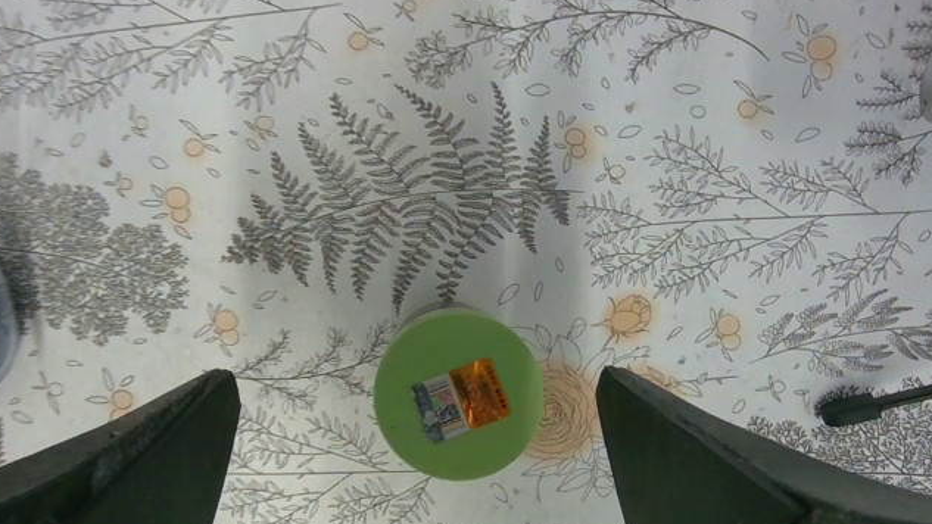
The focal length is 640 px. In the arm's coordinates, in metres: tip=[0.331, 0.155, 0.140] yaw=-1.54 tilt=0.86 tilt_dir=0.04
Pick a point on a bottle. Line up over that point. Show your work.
Bottle: at (458, 395)
Going straight down, the gripper lands at: (419, 367)
Error right in the picture ~ 0.011 m
Error up in the picture ~ -0.008 m
Picture right, in the arm's axes = (cos(yaw), sin(yaw)) = (cos(-1.54), sin(-1.54)) = (0.031, -1.000)
Picture up, in the arm's axes = (-sin(yaw), cos(yaw)) = (1.000, 0.031)
Move = error right * picture right + error up * picture up = 0.011 * (0.031, -1.000) + (-0.008) * (1.000, 0.031) = (-0.008, -0.011) m
Goal = tip + move = (0.331, 0.155) + (-0.008, -0.011) = (0.323, 0.144) m
Length of the move = sqrt((-0.008)**2 + (-0.011)**2) = 0.014 m
Lined up already (within 0.02 m)? 0.014 < 0.02, so yes
